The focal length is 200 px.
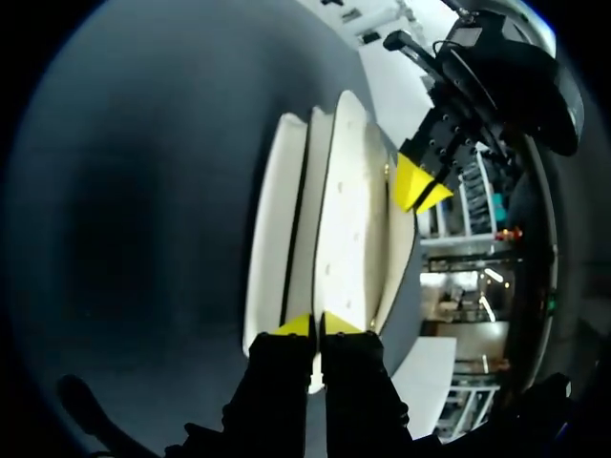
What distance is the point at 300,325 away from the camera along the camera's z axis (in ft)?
0.30

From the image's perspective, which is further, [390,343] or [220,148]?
[390,343]

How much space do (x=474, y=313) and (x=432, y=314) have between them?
0.89 m

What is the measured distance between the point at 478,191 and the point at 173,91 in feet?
8.97

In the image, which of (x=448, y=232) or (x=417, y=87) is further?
(x=448, y=232)

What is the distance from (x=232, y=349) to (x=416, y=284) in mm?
567

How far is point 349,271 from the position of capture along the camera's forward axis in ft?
0.44

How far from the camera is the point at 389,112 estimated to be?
0.38m

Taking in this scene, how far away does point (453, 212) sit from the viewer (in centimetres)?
209.8

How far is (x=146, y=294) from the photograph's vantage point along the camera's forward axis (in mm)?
79

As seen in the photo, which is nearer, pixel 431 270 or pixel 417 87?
pixel 417 87

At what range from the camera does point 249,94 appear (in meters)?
0.14

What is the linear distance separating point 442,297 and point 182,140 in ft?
13.81

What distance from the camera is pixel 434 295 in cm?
333.6

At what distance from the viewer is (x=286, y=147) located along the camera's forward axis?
15.4cm

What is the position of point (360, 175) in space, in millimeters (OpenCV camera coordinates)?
(35, -48, 150)

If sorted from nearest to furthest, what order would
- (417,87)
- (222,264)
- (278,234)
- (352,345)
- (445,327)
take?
1. (352,345)
2. (222,264)
3. (278,234)
4. (417,87)
5. (445,327)

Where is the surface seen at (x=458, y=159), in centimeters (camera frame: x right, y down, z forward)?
(11.5, -6.2, 12.5)

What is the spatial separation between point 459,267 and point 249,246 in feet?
9.43

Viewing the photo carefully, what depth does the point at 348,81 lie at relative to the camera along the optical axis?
1.038 ft

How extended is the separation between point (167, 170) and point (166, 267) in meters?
0.06

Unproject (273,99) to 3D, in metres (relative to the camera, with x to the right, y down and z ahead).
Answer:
(-0.041, -0.135, 0.163)

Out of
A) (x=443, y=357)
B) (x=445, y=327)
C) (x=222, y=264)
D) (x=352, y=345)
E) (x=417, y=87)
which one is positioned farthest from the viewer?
(x=445, y=327)
